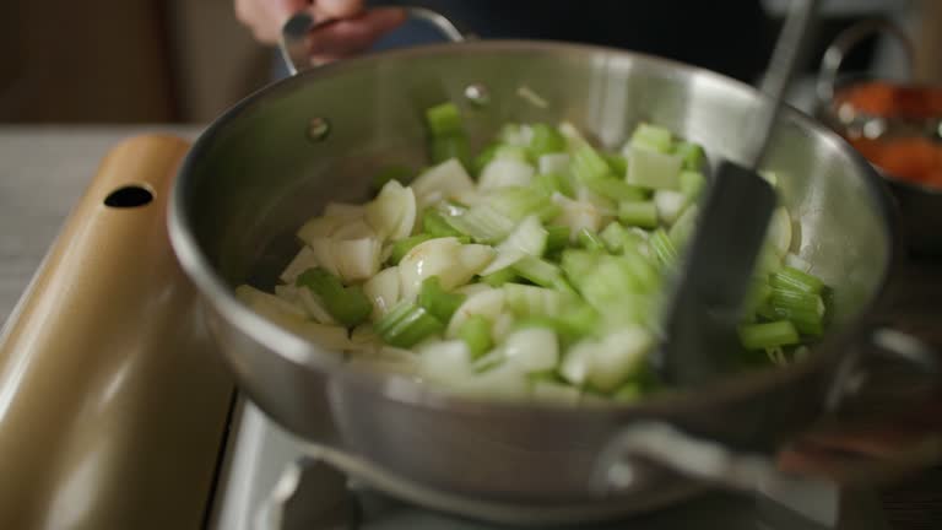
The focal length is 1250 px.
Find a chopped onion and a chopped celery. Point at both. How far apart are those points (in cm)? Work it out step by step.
Chopped onion: pixel (440, 264), depth ≈ 50.2 cm
Chopped celery: pixel (336, 296), depth ≈ 50.0 cm
Difference across the image ≈ 4.4 cm
Depth difference = 50.2 − 50.0 = 0.2 cm
Total distance = √(difference across the image² + depth difference²) = √(4.4² + 0.2²) = 4.4 cm
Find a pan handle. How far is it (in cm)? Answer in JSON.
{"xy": [308, 23], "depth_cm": 57.3}
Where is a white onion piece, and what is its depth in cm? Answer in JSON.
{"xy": [293, 319], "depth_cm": 48.6}
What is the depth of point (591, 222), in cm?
54.8
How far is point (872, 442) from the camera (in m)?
0.383
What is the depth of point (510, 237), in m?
0.530
